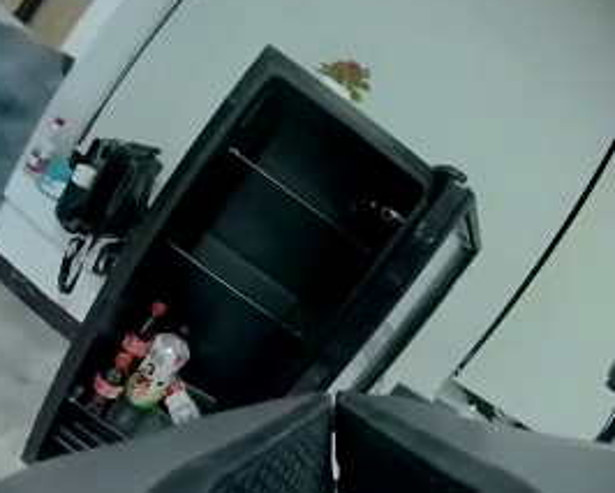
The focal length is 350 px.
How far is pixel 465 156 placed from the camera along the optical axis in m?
1.21

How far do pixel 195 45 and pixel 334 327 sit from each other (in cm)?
112.0

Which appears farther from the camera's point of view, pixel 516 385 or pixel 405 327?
pixel 516 385

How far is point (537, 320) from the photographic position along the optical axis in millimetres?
1339

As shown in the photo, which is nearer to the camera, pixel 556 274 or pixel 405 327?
pixel 405 327

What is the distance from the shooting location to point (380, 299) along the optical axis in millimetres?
536

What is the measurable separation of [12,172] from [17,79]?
1.173ft

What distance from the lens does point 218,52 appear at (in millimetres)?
1129

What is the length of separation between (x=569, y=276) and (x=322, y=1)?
5.013ft

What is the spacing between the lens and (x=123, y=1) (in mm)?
892

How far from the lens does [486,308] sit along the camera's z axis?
1.33 m

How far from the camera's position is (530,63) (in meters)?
1.14

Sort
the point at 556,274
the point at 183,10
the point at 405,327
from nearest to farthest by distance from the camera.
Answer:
the point at 405,327, the point at 183,10, the point at 556,274

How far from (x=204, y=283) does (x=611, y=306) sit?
1.79 m

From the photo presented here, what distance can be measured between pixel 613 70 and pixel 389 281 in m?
1.64

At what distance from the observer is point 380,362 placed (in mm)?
855

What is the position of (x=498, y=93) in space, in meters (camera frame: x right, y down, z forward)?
(0.734, -0.586, 1.164)

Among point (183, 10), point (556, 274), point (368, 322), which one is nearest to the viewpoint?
point (368, 322)

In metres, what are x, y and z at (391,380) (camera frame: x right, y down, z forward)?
(0.310, 0.504, 1.242)

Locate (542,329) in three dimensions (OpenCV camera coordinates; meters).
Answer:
(1.031, 0.382, 1.347)

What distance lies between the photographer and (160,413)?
813mm

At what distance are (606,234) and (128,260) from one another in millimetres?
1813

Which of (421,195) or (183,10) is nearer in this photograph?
(421,195)
